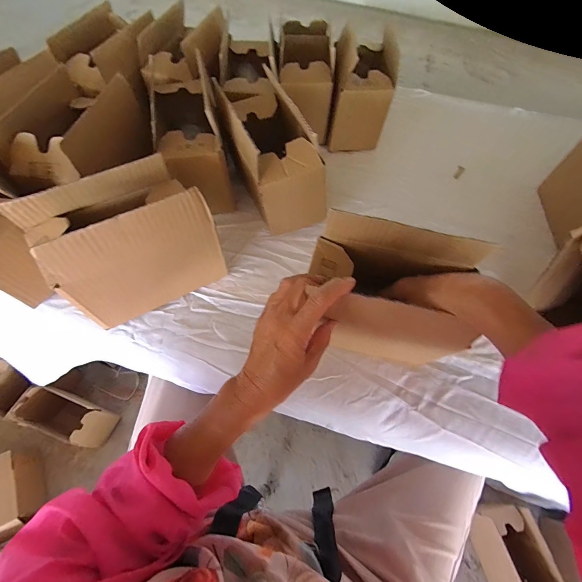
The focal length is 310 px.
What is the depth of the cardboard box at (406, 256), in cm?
35.9
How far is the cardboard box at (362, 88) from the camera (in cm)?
57.9
